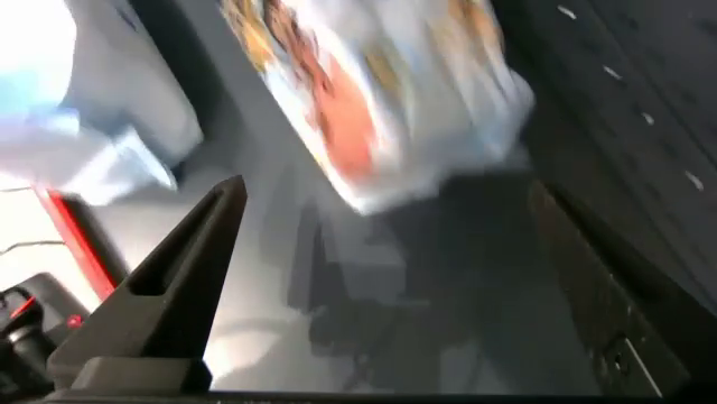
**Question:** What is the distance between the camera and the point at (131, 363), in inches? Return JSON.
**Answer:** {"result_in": 2.5}

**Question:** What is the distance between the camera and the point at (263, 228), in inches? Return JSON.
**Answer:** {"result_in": 7.8}

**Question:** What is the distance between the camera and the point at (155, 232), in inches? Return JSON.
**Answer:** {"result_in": 7.6}

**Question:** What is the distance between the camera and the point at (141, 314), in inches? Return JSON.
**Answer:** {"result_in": 2.8}

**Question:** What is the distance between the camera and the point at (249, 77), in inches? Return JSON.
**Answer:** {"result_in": 8.7}

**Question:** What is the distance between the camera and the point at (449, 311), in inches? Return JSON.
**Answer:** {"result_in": 8.2}

